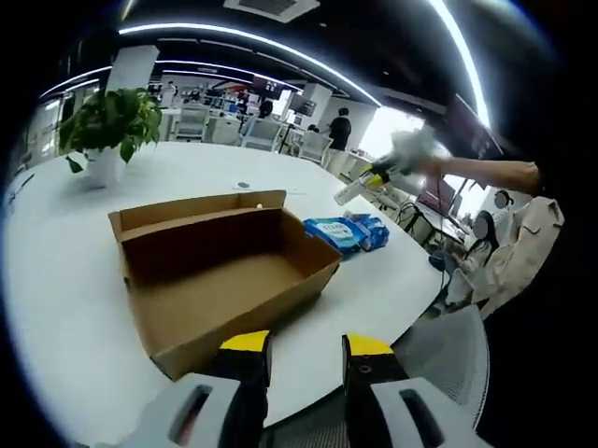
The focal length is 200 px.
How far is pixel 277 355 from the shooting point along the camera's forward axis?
0.756 feet

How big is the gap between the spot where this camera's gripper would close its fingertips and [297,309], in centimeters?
19.2

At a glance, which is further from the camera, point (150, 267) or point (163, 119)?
point (163, 119)

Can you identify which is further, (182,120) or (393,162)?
(182,120)

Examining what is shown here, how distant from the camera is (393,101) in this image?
3.623m

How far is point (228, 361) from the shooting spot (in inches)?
2.67

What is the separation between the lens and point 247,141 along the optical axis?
230.3 centimetres

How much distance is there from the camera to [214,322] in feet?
0.753

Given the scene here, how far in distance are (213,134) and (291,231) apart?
295.9cm

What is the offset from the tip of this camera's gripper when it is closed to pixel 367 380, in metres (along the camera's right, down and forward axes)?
(0.027, 0.005, -0.062)

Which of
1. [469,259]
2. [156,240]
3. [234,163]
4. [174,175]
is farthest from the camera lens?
[469,259]

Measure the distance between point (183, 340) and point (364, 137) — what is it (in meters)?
5.447

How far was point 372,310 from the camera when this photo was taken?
367 mm

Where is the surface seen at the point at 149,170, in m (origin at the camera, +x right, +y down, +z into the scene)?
(-0.531, -0.246, 0.470)

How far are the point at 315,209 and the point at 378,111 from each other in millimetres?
5075

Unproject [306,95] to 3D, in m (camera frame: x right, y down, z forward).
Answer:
(-0.022, -4.243, 4.490)

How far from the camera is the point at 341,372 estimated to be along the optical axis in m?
0.237

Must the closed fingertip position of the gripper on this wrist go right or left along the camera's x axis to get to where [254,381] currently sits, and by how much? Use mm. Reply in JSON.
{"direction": "left", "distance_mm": 17}

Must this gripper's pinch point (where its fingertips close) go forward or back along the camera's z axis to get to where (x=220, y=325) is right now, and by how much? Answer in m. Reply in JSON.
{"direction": "forward", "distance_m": 0.032}

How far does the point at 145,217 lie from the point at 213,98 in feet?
20.977

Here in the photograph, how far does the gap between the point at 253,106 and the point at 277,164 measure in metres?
2.574

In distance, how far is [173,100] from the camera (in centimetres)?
295.2

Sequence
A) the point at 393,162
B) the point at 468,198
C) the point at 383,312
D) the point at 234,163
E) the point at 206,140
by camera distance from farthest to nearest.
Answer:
1. the point at 468,198
2. the point at 206,140
3. the point at 234,163
4. the point at 393,162
5. the point at 383,312

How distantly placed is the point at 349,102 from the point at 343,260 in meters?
5.793

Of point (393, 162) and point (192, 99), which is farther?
point (192, 99)

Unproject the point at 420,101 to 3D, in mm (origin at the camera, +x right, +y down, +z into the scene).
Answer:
(2314, -2929, 2760)

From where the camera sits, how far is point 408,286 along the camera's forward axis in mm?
493
